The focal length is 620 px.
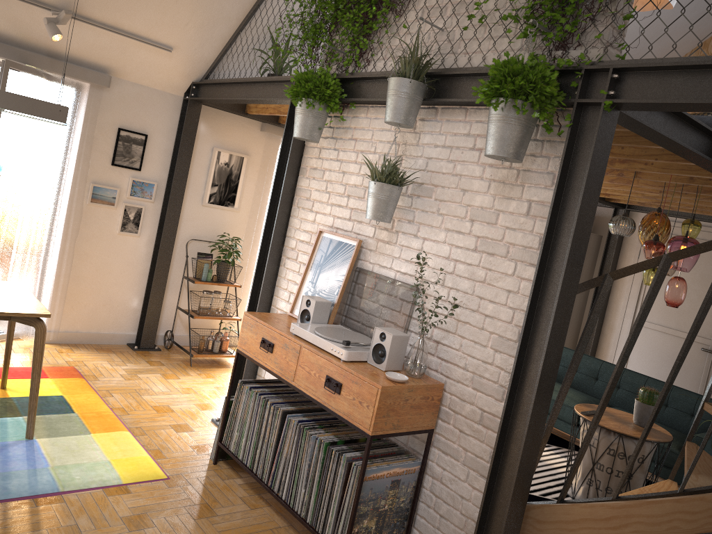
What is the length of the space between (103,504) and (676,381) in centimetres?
596

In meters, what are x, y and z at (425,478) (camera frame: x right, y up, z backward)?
(0.35, -1.19, -3.09)

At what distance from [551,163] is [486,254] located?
1.73 ft

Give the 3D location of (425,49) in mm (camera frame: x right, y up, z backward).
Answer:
(363, 994, -3203)

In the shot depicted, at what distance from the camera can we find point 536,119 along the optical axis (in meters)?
2.69

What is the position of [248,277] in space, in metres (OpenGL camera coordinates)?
(-1.13, -0.39, -6.46)

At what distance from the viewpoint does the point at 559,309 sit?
2571 mm

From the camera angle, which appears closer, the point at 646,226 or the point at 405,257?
the point at 405,257

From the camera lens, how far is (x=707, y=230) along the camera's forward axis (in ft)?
21.7

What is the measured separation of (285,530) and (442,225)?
1.78 m

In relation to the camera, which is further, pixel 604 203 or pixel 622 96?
pixel 604 203

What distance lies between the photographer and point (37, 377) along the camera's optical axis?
3521 mm

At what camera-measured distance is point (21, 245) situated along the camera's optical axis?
5034mm

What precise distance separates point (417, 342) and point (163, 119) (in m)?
3.69

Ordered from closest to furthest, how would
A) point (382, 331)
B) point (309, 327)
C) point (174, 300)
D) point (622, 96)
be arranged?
point (622, 96) < point (382, 331) < point (309, 327) < point (174, 300)

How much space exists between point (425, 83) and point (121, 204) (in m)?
3.41

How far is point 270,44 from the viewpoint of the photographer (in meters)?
5.40

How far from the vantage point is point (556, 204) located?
2642 mm

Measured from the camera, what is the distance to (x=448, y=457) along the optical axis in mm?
2993

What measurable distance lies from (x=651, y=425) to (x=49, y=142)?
474 centimetres

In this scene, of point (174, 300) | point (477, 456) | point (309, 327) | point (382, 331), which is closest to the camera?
point (477, 456)

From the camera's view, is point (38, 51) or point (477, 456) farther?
point (38, 51)

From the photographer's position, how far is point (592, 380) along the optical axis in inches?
231
